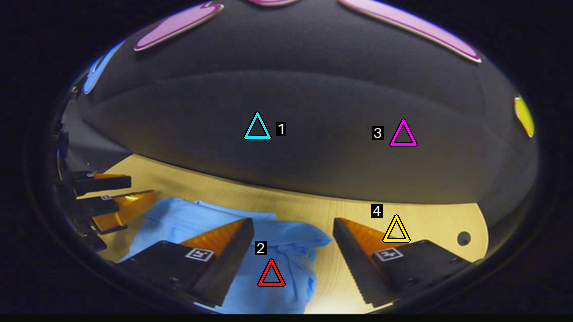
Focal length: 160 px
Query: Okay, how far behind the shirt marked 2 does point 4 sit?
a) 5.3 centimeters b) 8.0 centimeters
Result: a
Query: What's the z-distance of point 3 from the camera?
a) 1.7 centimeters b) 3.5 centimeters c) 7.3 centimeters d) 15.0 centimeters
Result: d
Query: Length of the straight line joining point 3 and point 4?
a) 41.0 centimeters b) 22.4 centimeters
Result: b
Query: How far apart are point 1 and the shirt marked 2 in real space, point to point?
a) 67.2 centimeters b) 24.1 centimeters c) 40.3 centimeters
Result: b
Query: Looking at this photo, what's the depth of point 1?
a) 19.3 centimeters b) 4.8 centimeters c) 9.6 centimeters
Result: a
